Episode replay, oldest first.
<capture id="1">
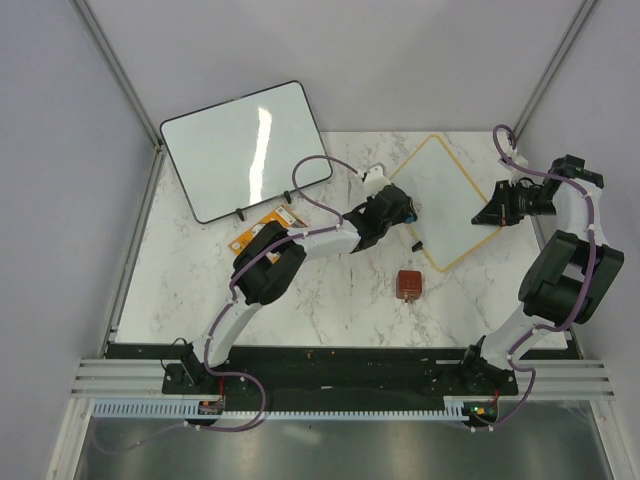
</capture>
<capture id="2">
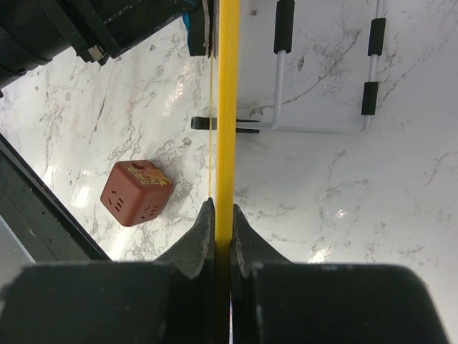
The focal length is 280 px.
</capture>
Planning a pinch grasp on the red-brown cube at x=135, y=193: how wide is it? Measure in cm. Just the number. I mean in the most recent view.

8.0

